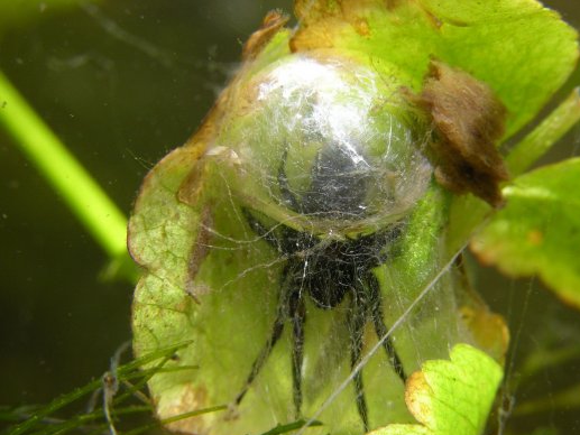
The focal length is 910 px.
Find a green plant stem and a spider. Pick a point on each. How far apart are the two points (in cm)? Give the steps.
Green plant stem: pixel (549, 132), depth ~ 7.5 cm
Spider: pixel (328, 268), depth ~ 6.5 cm
Difference across the image ~ 2.1 cm
Depth difference = 7.5 - 6.5 = 1.0 cm
Total distance = sqrt(difference across the image**2 + depth difference**2) = sqrt(2.1**2 + 1.0**2) = 2.3 cm
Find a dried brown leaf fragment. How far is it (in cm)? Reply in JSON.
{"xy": [465, 132], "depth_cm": 6.3}
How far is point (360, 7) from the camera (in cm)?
6.4
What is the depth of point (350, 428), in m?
0.068
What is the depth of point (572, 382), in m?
0.095
